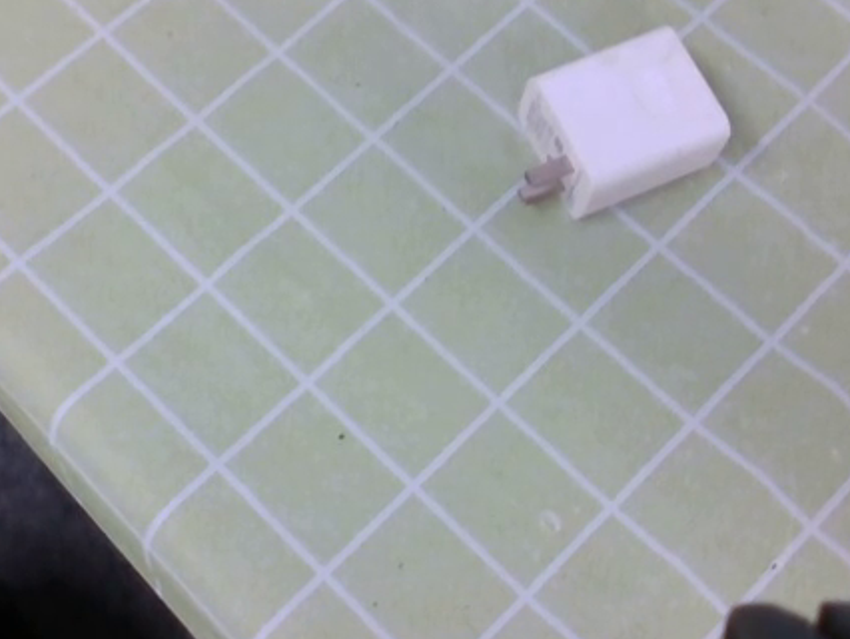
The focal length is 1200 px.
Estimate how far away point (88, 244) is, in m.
0.402
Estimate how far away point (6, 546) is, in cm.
103.7
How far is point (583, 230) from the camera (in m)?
0.407
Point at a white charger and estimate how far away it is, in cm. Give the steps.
Location: (623, 120)
Edge pixels: (537, 155), (708, 89)
Apparent size = √((708 − 537)² + (155 − 89)²) = 183 px
Actual size ≈ 5.7 cm
Distance from the camera = focal length × actual size / apparent size = 1200 × 5.7 / 183 = 37.4 cm
